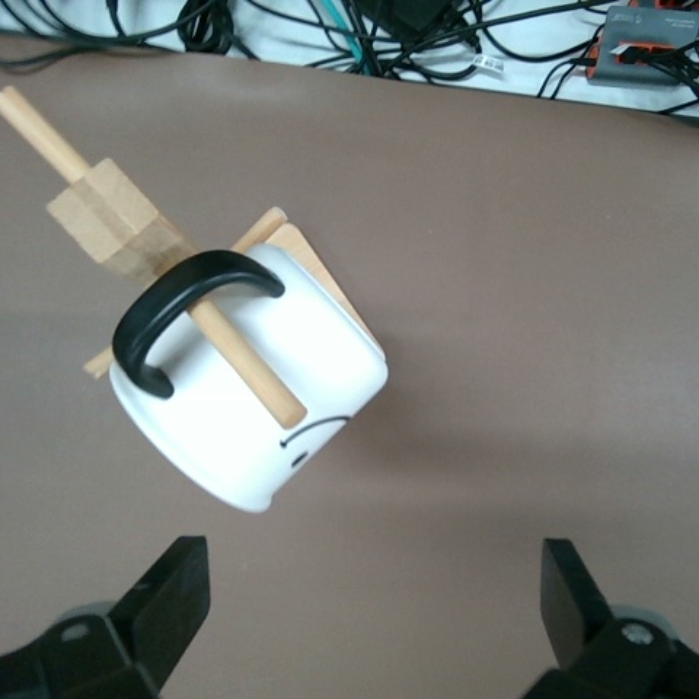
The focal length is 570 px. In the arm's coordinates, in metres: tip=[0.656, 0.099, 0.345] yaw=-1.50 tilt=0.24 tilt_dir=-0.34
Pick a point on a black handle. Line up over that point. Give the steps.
Black handle: pixel (210, 270)
Where the gripper would land: (364, 475)
Gap right in the image ~ -0.056 m
Gap up in the image ~ 0.096 m
Image right, in the arm's axes = (cos(yaw), sin(yaw)) = (cos(-1.50), sin(-1.50)) = (0.071, -0.997)
Image up, in the arm's axes = (-sin(yaw), cos(yaw)) = (0.997, 0.071)
Move = gap right * image right + gap up * image up = -0.056 * (0.071, -0.997) + 0.096 * (0.997, 0.071) = (0.092, 0.063) m
New position = tip + move = (0.656, 0.099) + (0.092, 0.063) = (0.748, 0.162) m
Length of the move = sqrt(0.092**2 + 0.063**2) = 0.112 m
Lined up already (within 0.02 m)? 0.112 >= 0.02, so no
